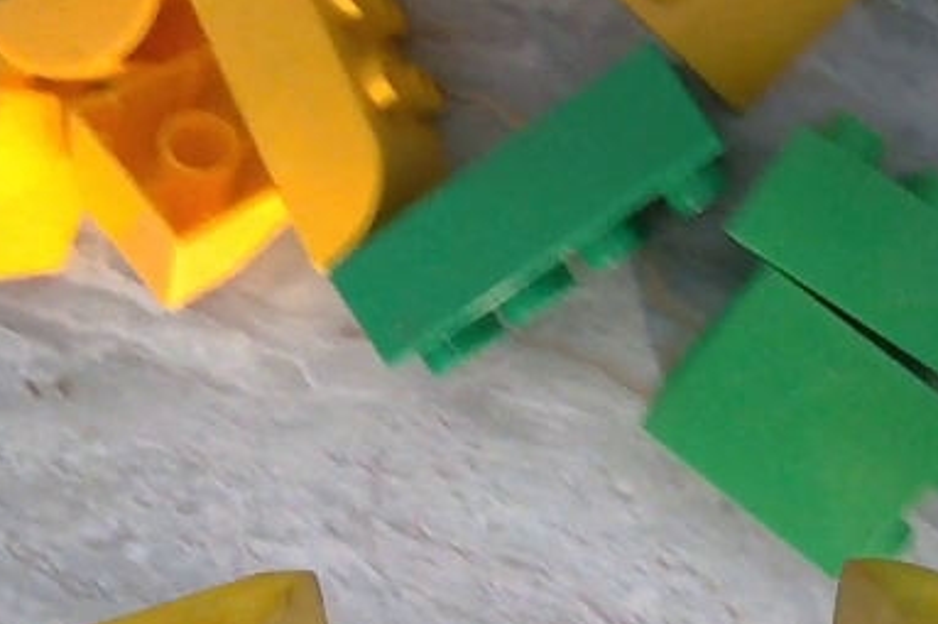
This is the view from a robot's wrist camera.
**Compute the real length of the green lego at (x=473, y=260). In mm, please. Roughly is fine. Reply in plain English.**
The true length of the green lego at (x=473, y=260), not its pixel size, is 63 mm.

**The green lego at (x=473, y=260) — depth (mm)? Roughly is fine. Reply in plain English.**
The distance from the camera to the green lego at (x=473, y=260) is 149 mm.

